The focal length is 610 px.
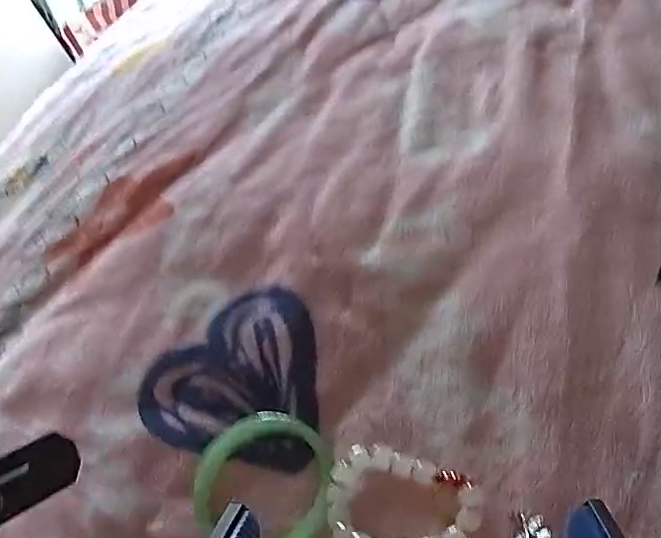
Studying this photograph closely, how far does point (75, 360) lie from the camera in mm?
396

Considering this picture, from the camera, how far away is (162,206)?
48.9cm

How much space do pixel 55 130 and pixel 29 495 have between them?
31.77 inches

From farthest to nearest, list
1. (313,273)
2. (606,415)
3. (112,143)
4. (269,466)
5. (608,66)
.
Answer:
(112,143)
(608,66)
(313,273)
(269,466)
(606,415)

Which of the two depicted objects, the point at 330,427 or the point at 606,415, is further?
the point at 330,427

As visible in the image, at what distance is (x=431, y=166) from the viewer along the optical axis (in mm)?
371

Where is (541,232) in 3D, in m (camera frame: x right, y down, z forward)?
(0.103, -0.020, 0.288)

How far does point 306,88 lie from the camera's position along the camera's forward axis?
0.548 metres

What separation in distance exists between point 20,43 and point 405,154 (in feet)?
6.742

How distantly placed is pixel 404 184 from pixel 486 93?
104 millimetres

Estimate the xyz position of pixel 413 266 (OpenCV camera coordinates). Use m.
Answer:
(0.043, -0.002, 0.317)

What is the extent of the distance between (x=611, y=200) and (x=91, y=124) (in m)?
0.700

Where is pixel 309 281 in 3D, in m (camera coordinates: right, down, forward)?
(-0.012, 0.007, 0.345)

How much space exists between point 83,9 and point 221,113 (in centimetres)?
204.8

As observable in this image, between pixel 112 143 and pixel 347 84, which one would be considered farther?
pixel 112 143

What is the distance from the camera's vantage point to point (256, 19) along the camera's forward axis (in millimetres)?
773

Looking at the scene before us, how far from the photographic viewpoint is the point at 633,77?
358mm

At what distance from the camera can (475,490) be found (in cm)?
22.6

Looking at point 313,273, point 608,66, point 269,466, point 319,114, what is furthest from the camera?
point 319,114

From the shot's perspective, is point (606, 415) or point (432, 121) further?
point (432, 121)

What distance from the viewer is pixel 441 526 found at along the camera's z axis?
0.223 metres

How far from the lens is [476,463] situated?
23.4 cm

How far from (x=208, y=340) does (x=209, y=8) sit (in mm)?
781
